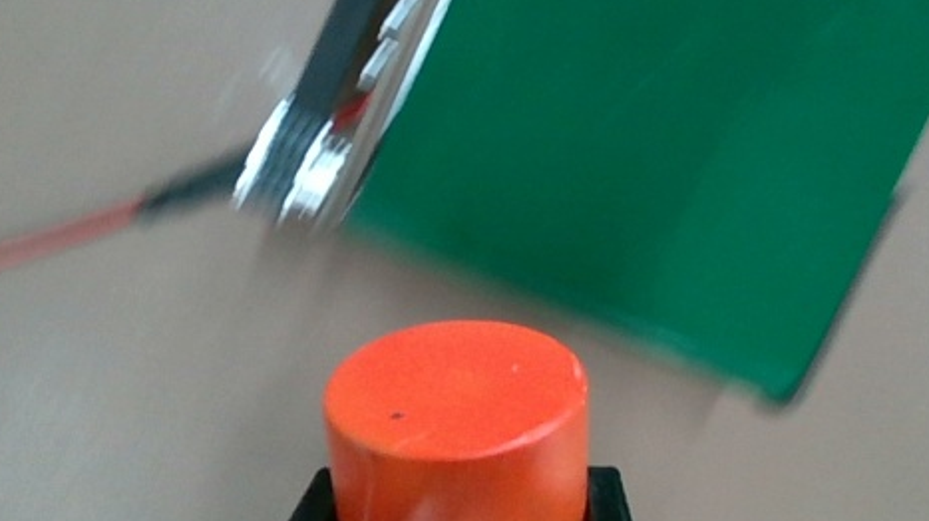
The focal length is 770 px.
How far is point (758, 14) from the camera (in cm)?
21.7
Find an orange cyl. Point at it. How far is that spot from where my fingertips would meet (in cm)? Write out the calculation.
Where the fingertips would meet: pixel (469, 508), depth ≈ 16.4 cm
Orange cyl: pixel (456, 418), depth ≈ 12.3 cm
Forward = object depth − fingertip depth = 12.3 − 16.4 = -4.1 cm
Right of the fingertips ≈ 0.1 cm
Down from the fingertips ≈ -3.0 cm
Total distance = √(forward² + right² + down²) = √((-4.1)² + 0.1² + (-3.0)²) = 5.1 cm
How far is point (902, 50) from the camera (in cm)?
22.8
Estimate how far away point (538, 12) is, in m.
0.204
